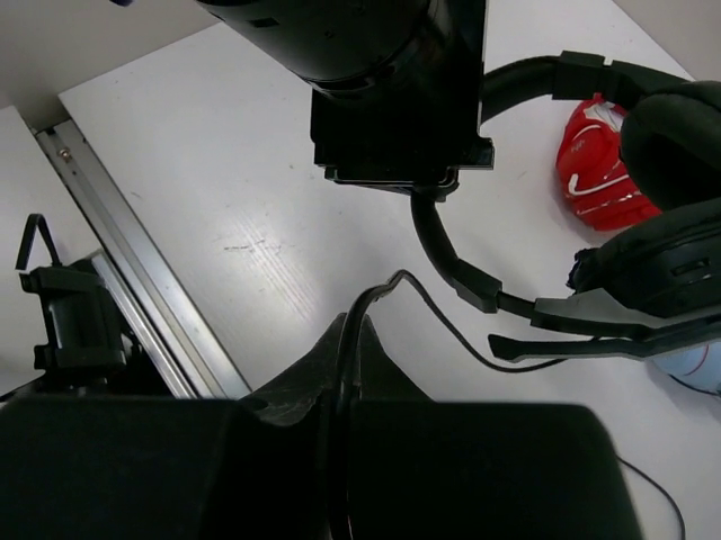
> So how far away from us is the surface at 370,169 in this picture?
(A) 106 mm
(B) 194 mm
B
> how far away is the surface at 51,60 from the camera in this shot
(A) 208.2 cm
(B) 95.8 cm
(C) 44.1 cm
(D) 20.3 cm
C
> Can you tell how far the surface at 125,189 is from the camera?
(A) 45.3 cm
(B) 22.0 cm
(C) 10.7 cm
A
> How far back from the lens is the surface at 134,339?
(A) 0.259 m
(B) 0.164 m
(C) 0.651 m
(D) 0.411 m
D
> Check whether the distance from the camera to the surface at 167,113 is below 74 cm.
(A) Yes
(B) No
A
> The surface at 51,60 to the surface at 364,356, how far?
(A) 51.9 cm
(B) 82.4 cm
A
